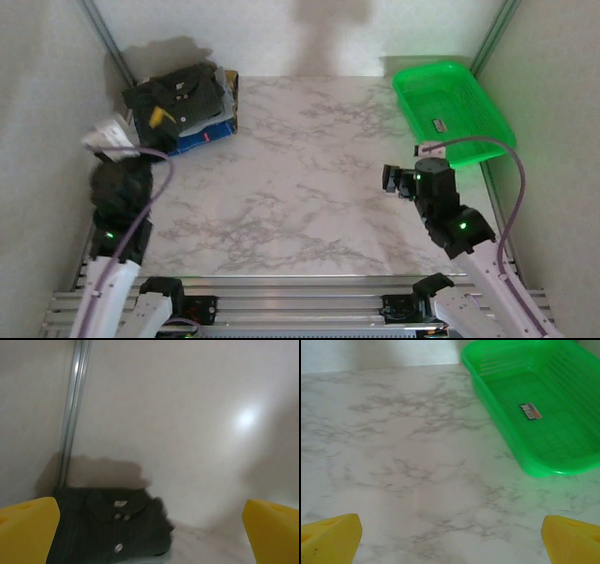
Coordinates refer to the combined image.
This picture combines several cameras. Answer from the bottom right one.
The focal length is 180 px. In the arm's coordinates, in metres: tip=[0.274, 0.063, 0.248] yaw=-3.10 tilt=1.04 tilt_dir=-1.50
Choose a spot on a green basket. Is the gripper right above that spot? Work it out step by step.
Green basket: pixel (535, 410)
Spot straight below the gripper: (459, 562)
Error right in the picture ≈ 0.186 m
Error up in the picture ≈ 0.314 m
Picture right, in the arm's axes = (cos(yaw), sin(yaw)) = (cos(-3.10), sin(-3.10)) = (-0.999, -0.042)
Picture up, in the arm's axes = (-sin(yaw), cos(yaw)) = (0.042, -0.999)
Move = error right × picture right + error up × picture up = 0.186 × (-0.999, -0.042) + 0.314 × (0.042, -0.999) = (-0.173, -0.321) m
New position = tip + move = (0.274, 0.063) + (-0.173, -0.321) = (0.101, -0.258) m
Distance to move = √((-0.173)² + (-0.321)²) = 0.365 m
Lined up (within 0.02 m)? 0.365 ≥ 0.02, so no
